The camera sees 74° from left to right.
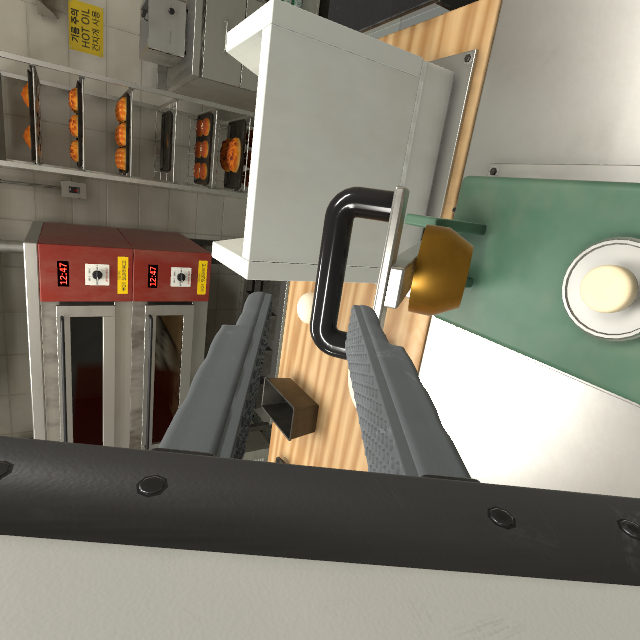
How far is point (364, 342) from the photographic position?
0.538ft

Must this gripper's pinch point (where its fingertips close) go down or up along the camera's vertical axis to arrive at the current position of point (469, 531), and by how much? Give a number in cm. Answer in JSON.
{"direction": "down", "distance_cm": 3.3}

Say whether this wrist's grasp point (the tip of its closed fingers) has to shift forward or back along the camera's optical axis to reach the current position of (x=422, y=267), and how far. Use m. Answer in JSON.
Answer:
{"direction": "forward", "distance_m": 0.138}

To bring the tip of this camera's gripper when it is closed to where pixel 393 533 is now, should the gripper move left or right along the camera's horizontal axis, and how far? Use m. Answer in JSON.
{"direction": "right", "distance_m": 0.017}

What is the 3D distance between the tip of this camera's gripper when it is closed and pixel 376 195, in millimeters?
107

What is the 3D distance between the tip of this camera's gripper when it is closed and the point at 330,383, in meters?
0.941

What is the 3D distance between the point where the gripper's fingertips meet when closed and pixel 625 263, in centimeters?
39.6

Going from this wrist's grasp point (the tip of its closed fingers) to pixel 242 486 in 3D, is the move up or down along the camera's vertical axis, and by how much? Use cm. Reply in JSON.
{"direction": "down", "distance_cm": 2.7}

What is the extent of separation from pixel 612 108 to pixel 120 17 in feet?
9.902

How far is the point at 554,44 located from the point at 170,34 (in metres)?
2.304

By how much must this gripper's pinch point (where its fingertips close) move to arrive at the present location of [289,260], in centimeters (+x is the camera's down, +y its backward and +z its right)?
(-9.7, -47.8, -4.4)

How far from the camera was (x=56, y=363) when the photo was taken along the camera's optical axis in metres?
2.233

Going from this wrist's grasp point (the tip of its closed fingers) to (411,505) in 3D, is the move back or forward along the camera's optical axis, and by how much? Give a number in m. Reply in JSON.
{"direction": "back", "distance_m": 0.136}

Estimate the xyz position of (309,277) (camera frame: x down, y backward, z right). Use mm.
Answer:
(-72, -715, -18)

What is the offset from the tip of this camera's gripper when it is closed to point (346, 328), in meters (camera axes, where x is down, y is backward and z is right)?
(0.020, -0.854, 0.072)

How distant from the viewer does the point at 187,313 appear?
2.477 meters

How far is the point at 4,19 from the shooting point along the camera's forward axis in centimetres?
232.6

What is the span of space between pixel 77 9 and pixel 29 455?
10.827 feet

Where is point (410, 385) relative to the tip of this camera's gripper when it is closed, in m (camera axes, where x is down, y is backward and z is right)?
(0.020, 0.073, 0.034)

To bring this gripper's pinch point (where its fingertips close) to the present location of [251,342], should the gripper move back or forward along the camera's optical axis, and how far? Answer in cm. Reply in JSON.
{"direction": "back", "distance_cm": 6.0}
